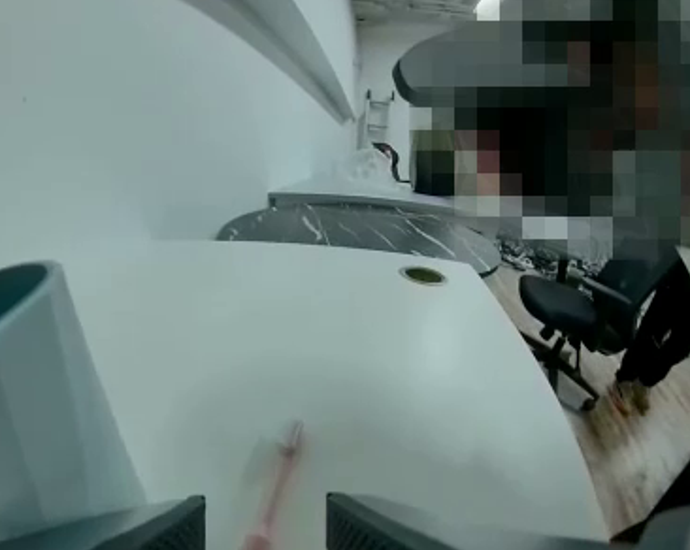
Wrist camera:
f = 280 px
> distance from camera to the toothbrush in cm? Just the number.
8.8
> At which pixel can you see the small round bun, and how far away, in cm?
small round bun not visible
